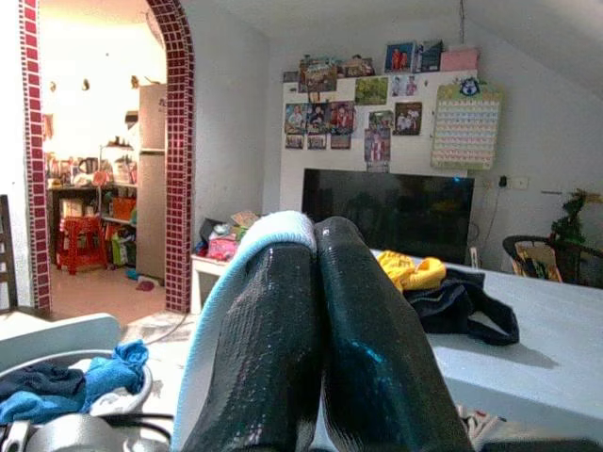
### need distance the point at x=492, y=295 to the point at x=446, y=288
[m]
0.315 m

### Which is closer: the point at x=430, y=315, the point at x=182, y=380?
the point at x=182, y=380

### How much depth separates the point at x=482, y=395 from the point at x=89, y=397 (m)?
0.159 m

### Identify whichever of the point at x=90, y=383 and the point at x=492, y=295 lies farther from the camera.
the point at x=492, y=295

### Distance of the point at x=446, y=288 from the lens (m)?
0.786 m

